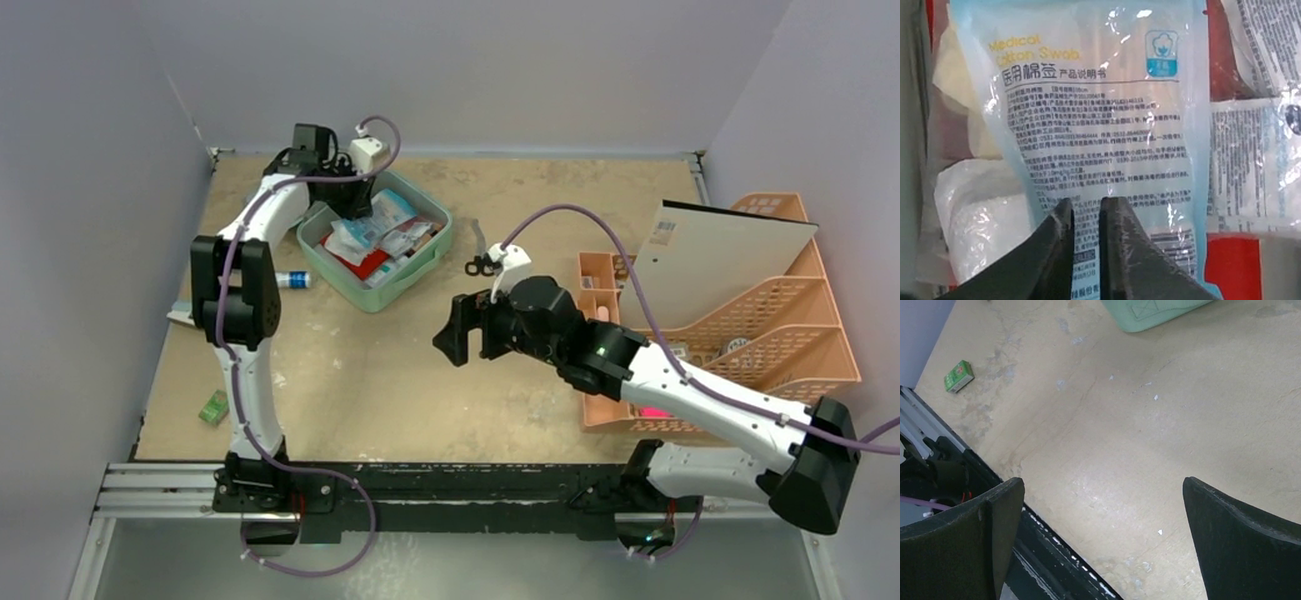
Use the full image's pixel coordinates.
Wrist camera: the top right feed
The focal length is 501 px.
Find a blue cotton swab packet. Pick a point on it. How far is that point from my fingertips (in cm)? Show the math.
Where the fingertips would meet: at (1096, 210), depth ≈ 14.8 cm
Blue cotton swab packet: at (1093, 63), depth ≈ 17.3 cm
Ahead = object depth − fingertip depth = 17.3 − 14.8 = 2.5 cm
Right of the fingertips ≈ -0.2 cm
Down from the fingertips ≈ -4.6 cm
Straight-line distance = √(ahead² + right² + down²) = √(2.5² + (-0.2)² + (-4.6)²) = 5.2 cm
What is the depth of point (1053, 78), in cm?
16.9
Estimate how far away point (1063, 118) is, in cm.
16.9
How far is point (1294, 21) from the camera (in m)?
0.18
